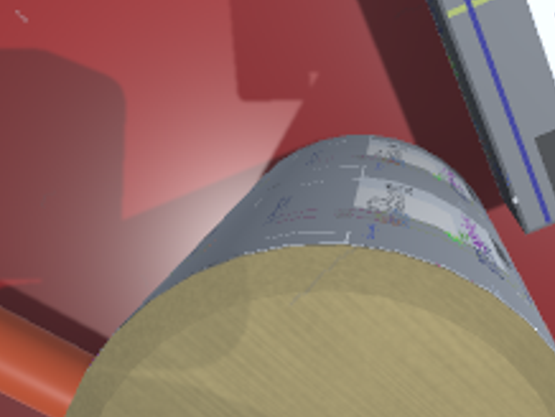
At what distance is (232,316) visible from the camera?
3.68 inches

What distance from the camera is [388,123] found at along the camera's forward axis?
208 millimetres

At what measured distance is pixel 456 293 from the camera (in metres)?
0.092

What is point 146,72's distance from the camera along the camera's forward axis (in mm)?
214

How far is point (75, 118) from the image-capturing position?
218mm

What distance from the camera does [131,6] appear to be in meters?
0.212
